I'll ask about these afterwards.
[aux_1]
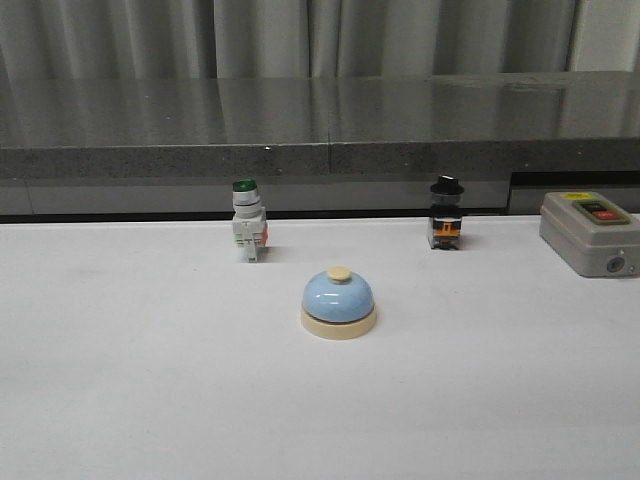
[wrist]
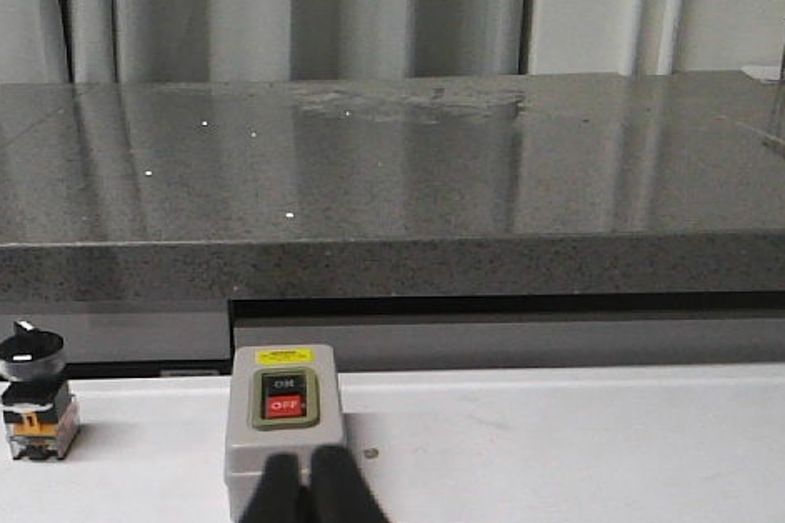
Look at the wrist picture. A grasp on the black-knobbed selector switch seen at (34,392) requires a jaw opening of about 35 millimetres.
